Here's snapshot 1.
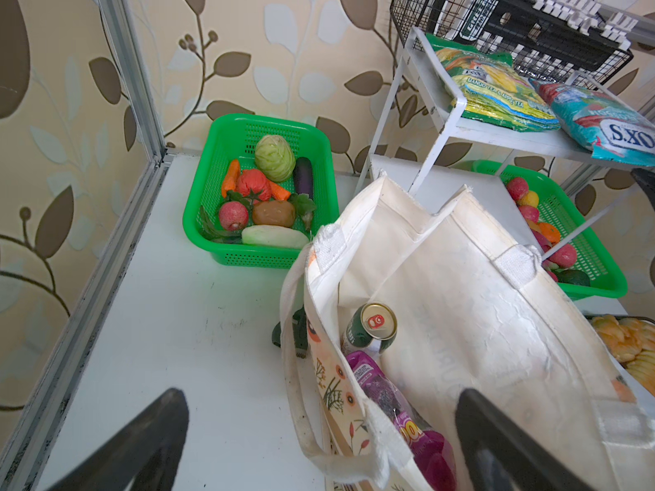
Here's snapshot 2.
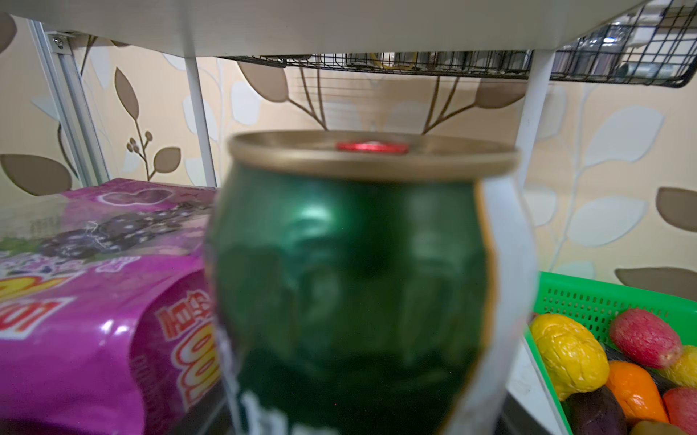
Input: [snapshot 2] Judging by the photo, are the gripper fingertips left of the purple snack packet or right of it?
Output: right
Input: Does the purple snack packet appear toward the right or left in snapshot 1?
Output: right
